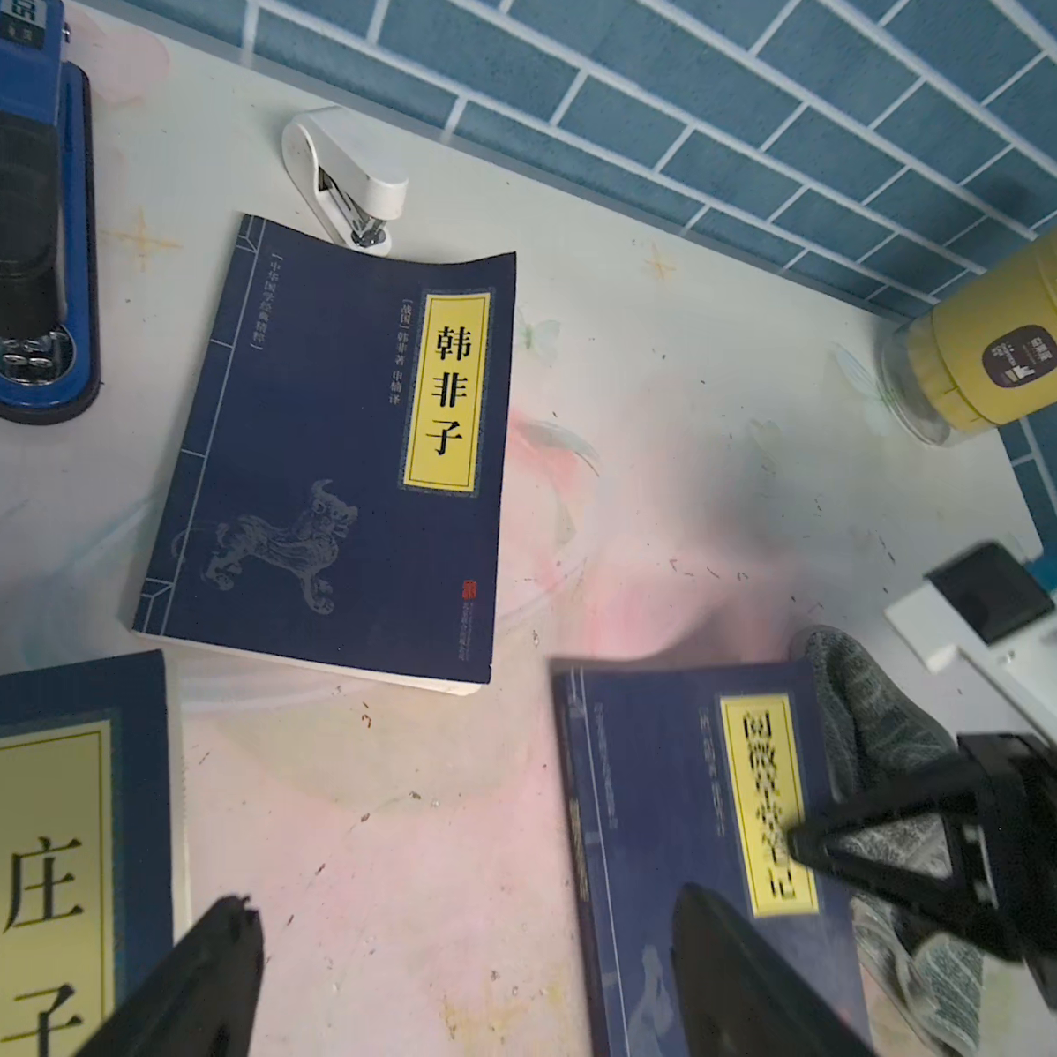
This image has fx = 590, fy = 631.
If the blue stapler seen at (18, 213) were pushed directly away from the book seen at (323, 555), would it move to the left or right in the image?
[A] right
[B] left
[B] left
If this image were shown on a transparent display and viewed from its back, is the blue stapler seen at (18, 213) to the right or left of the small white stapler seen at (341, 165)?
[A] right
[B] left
[A] right
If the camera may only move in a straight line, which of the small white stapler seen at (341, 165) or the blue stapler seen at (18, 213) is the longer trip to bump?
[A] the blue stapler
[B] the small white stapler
[B] the small white stapler
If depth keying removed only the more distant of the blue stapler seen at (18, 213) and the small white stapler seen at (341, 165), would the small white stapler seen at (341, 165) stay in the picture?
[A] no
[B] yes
[A] no
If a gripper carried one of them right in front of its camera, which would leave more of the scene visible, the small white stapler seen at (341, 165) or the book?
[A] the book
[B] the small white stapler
[B] the small white stapler
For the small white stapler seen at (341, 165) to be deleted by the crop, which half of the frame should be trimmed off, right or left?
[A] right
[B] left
[B] left
